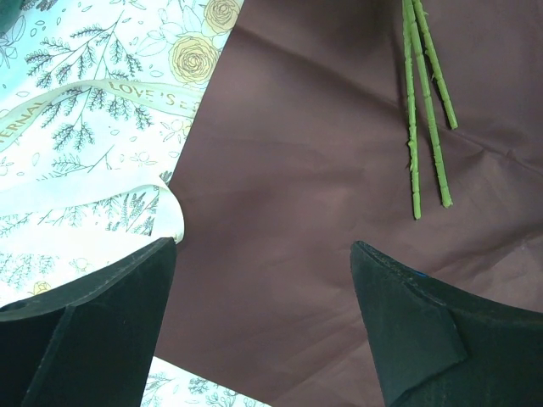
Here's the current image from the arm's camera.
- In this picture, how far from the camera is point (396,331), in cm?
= 9.8
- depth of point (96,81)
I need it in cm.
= 25.7
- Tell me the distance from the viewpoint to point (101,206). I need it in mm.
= 272
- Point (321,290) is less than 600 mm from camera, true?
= Yes
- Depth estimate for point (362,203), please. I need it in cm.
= 27.2
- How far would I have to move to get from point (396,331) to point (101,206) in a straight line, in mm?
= 248
